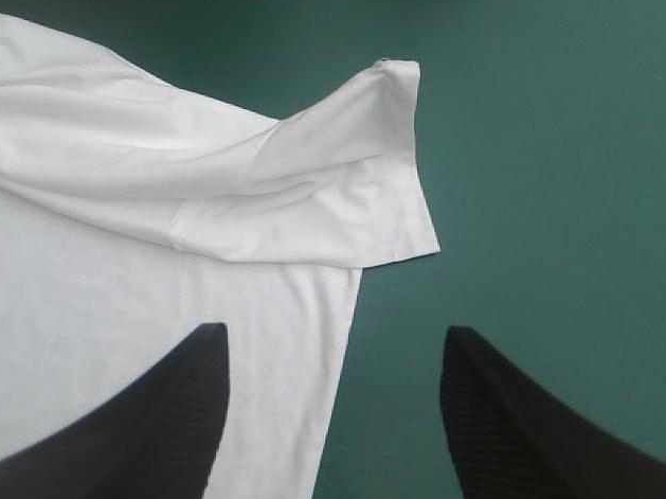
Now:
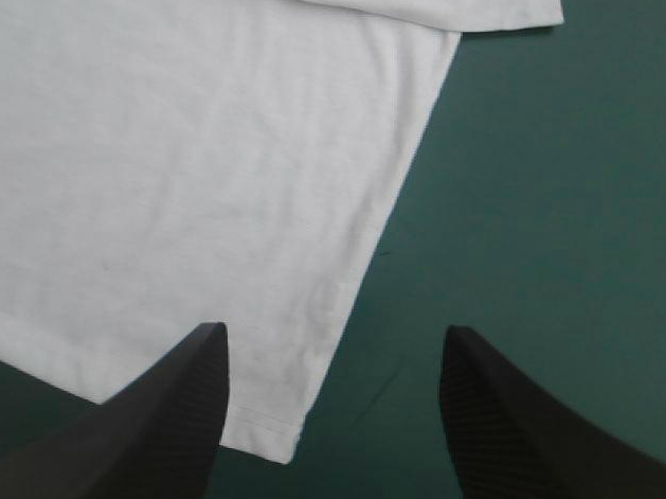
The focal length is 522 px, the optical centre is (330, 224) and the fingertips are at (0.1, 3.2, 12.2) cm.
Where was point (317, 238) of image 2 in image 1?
[268, 462]
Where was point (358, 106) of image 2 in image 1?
[288, 340]
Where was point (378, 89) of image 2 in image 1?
[302, 322]
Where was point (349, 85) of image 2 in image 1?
[279, 322]
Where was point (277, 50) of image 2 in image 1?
[216, 302]
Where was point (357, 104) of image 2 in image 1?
[287, 338]
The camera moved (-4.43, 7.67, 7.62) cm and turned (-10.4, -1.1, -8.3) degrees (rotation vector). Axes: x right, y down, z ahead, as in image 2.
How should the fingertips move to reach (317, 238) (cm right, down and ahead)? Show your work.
In image 1: (268, 462)
Lens distortion: small
Corrected for the turn = (268, 462) rotated by (10.4, 1.1, 8.3) degrees = (257, 345)
Shift in y = 345 - 238 = 107 px
Pixels from centre = 345 - 224 = 121 px
Depth = (focal length * move down - pixels from centre * move ahead) / shift = (522 * 7.67 - 121 * 7.62) / 107 = (4003.74 - 922.02) / 107 = 3081.72 / 107 = 28.8 cm
Right of the camera = (x - centre x) * depth / focal length = (317 - 330) * 28.8 / 522 = -0.7 cm
Down from the camera = (y - centre y) * depth / focal length = (238 - 224) * 28.8 / 522 = 0.8 cm
From the fingertips = (right, down, depth) - fingertips = (-0.7, 0.8, 28.8) - (0.1, 3.2, 12.2) = (-0.8, -2.4, 16.6) cm
Between the fingers? no
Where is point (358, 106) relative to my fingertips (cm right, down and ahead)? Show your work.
In image 1: (288, 340)
Lens distortion: small
Corrected for the turn = (288, 340) rotated by (10.4, 1.1, 8.3) degrees = (290, 237)
Shift in y = 237 - 106 = 131 px
Pixels from centre = 237 - 224 = 13 px
Depth = (focal length * move down - pixels from centre * move ahead) / shift = (522 * 7.67 - 13 * 7.62) / 131 = (4003.74 - 99.06) / 131 = 3904.68 / 131 = 29.8 cm
Right of the camera = (x - centre x) * depth / focal length = (358 - 330) * 29.8 / 522 = 1.6 cm
Down from the camera = (y - centre y) * depth / focal length = (106 - 224) * 29.8 / 522 = -6.7 cm
From the fingertips = (right, down, depth) - fingertips = (1.6, -6.7, 29.8) - (0.1, 3.2, 12.2) = (1.5, -9.9, 17.6) cm
Between the fingers? no
